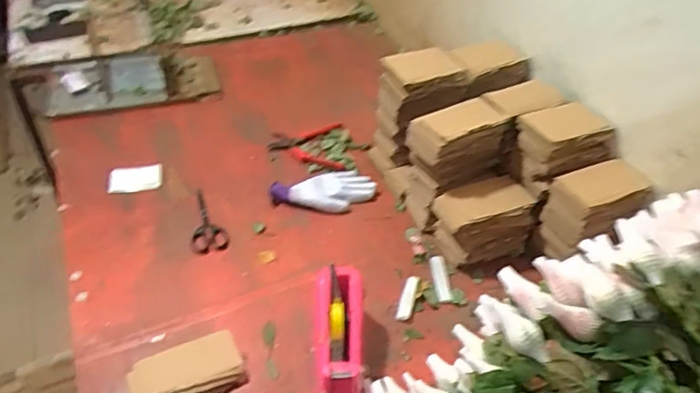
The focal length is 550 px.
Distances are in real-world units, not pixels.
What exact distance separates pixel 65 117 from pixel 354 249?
28.58 inches

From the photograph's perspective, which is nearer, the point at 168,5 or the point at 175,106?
the point at 175,106

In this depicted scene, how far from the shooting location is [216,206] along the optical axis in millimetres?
1052

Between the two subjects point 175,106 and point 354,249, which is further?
point 175,106

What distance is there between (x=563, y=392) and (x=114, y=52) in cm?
131.4

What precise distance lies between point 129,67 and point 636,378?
4.062 ft

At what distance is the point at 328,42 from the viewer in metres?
1.503

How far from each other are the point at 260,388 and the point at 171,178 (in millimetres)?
480

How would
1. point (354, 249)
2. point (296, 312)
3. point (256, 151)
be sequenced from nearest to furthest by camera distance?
point (296, 312), point (354, 249), point (256, 151)

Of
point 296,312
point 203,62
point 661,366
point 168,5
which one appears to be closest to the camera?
point 661,366

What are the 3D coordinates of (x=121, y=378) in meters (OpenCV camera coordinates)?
(-0.328, 0.261, 0.796)

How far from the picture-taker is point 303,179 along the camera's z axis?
1.099m

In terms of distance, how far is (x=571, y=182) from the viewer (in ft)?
3.078

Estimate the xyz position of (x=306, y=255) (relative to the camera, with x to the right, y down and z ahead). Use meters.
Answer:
(-0.078, 0.106, 0.989)

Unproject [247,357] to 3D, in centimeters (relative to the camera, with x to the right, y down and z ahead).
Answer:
(-15.4, 24.2, 83.5)

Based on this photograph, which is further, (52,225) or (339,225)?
(52,225)

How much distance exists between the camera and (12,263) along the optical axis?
186.7cm

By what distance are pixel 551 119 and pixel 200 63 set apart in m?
0.828

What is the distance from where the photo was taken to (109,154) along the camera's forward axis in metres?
1.151

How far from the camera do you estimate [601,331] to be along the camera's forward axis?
0.556 metres

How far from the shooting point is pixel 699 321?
0.527 metres

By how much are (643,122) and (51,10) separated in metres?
1.456

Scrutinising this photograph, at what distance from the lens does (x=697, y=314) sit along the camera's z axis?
0.527 meters
